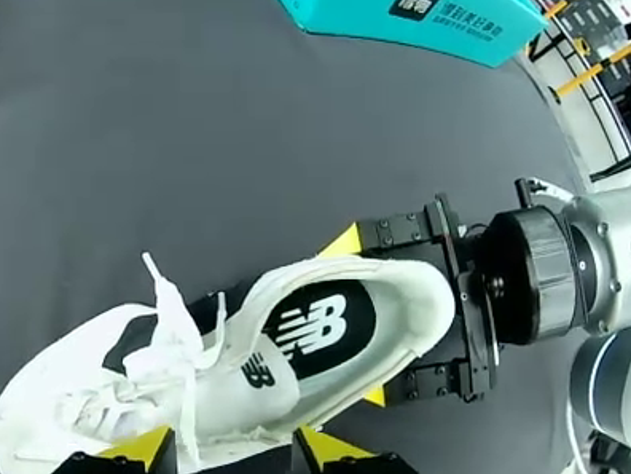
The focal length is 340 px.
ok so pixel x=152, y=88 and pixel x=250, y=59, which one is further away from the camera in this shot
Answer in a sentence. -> Pixel x=250, y=59 sits farther back.
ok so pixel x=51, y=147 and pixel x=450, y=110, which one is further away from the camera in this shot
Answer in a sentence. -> Pixel x=450, y=110 sits farther back.
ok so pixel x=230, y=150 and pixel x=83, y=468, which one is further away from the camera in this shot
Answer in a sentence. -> Pixel x=230, y=150 sits farther back.
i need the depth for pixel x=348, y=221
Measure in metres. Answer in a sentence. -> It's about 0.284 m away.
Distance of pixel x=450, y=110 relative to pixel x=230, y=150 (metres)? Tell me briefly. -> Estimated: 0.291 m.
